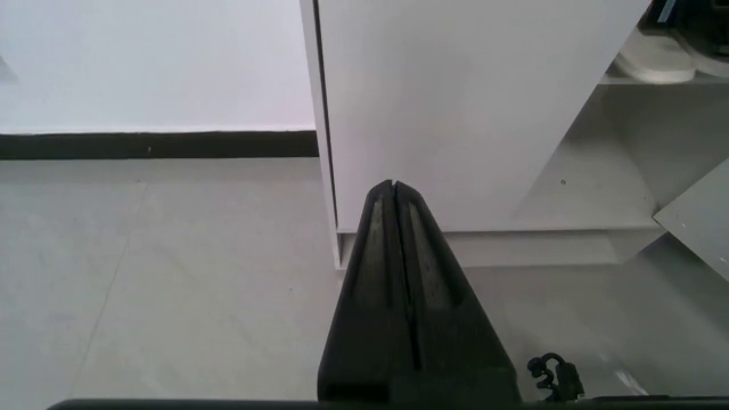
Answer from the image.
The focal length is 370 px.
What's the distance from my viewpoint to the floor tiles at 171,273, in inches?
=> 21.8 inches
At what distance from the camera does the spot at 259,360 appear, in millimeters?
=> 493 millimeters
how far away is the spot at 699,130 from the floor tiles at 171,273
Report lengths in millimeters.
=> 706 millimeters
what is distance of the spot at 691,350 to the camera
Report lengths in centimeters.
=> 51.2 centimeters
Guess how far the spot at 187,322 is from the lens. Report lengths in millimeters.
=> 516 millimeters
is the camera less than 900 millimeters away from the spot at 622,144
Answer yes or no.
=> Yes
